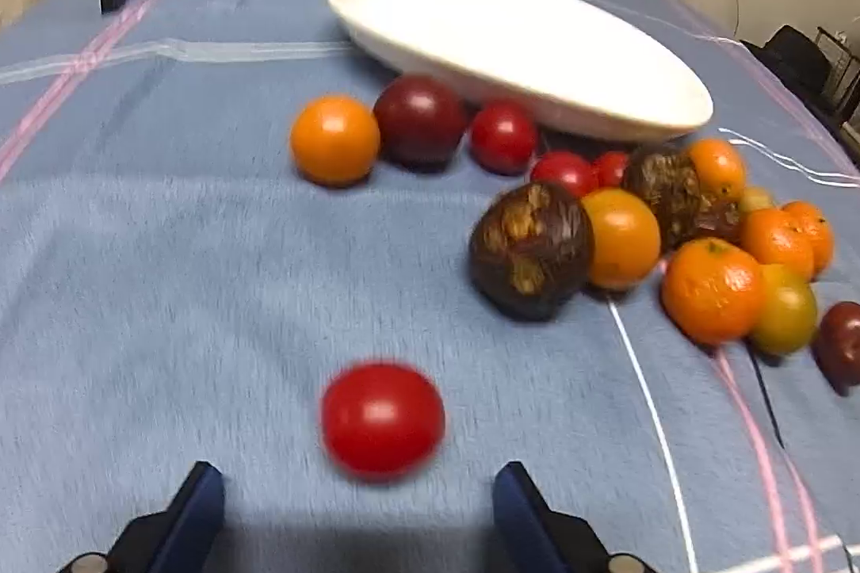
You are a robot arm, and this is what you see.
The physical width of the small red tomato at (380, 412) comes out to 2.9 centimetres.
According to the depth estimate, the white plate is 28.5 centimetres from the camera.
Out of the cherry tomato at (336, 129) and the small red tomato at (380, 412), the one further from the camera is the cherry tomato.
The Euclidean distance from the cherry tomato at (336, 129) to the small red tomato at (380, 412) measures 11.4 centimetres.
